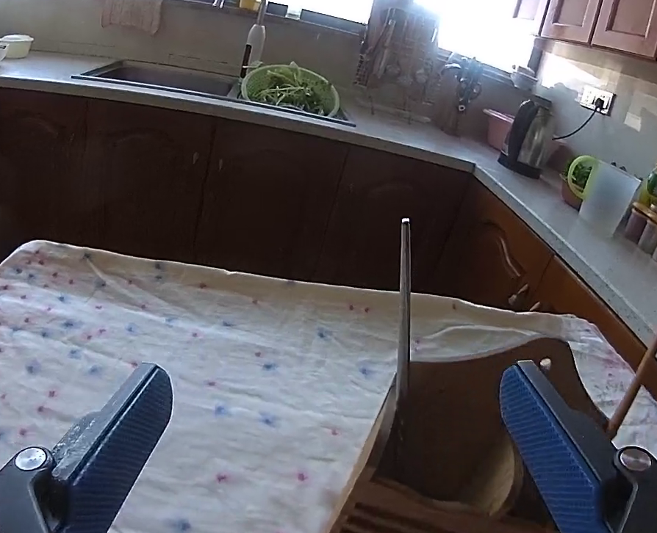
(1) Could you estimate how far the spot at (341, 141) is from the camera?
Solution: 1145 mm
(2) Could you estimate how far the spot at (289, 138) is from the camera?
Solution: 1125 mm
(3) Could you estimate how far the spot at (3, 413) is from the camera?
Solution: 267 mm
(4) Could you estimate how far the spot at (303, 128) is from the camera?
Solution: 1115 mm
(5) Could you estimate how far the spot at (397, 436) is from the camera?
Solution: 214 mm
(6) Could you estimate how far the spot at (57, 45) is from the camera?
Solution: 1339 mm
